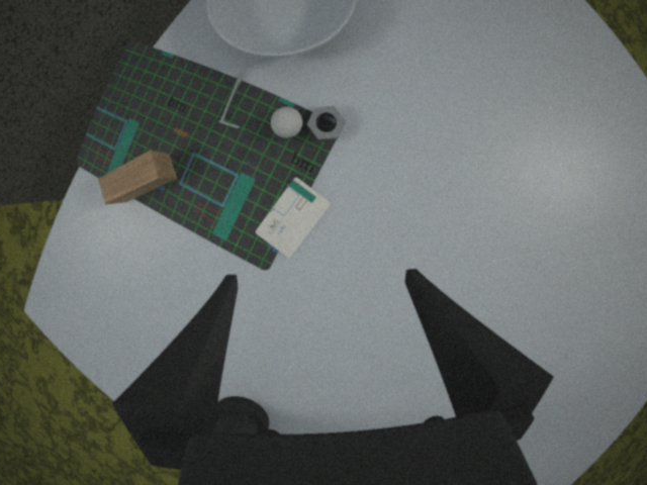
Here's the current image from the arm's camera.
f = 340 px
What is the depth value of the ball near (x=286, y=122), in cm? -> 35.6 centimeters.
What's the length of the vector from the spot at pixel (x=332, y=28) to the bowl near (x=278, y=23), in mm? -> 74 millimeters.
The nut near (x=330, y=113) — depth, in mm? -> 372 millimeters.
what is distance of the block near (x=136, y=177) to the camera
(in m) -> 0.352 meters.
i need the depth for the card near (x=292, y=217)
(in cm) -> 40.8 centimeters.
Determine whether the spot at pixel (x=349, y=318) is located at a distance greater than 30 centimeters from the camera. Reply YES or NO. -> YES.
